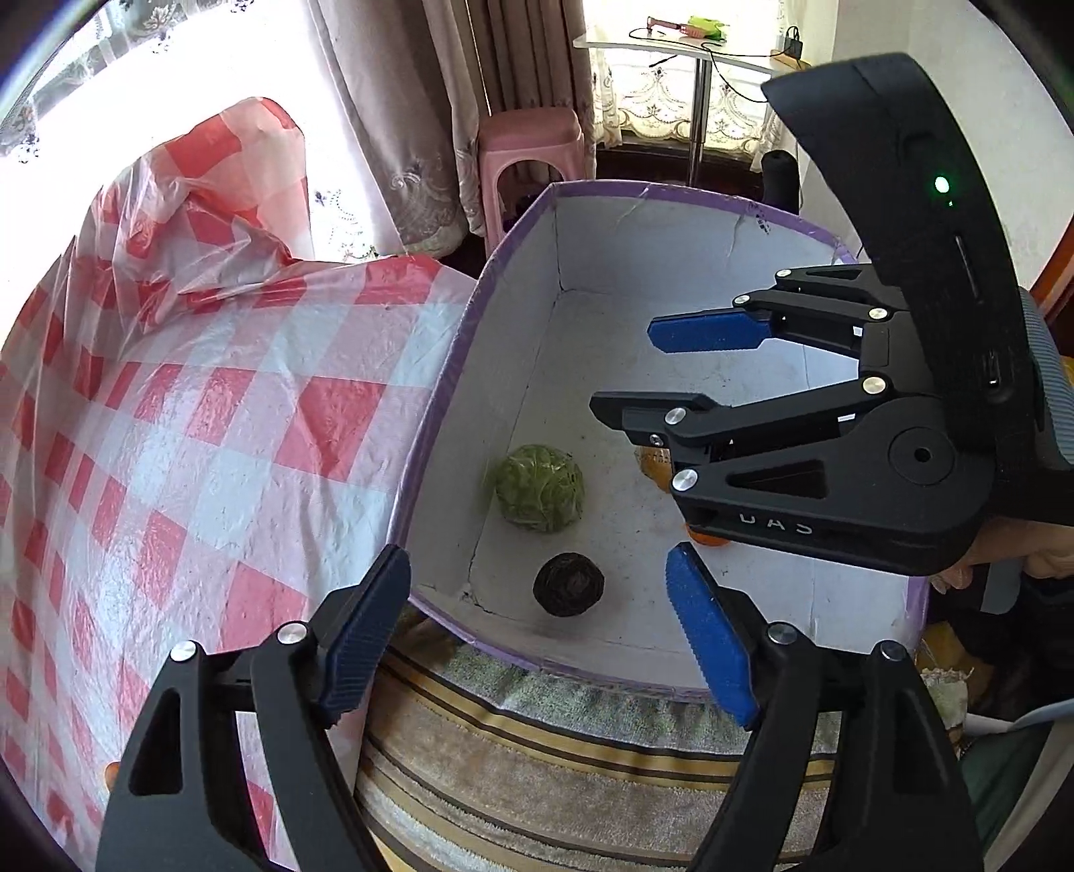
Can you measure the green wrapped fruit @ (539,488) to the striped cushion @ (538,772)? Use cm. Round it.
Approx. 17 cm
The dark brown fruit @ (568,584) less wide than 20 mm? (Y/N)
N
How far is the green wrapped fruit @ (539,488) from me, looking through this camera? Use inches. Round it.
Approx. 10 in
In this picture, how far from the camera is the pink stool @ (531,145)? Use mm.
Approx. 845 mm
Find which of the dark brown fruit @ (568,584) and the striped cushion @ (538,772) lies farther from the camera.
The dark brown fruit
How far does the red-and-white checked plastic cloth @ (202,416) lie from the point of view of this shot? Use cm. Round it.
Approx. 21 cm
